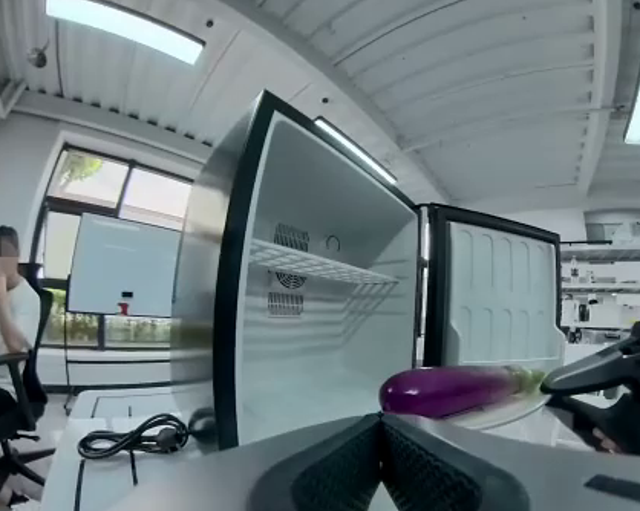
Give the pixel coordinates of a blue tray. blue tray not visible
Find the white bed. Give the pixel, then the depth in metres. white bed not visible
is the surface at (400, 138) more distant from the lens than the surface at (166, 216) no
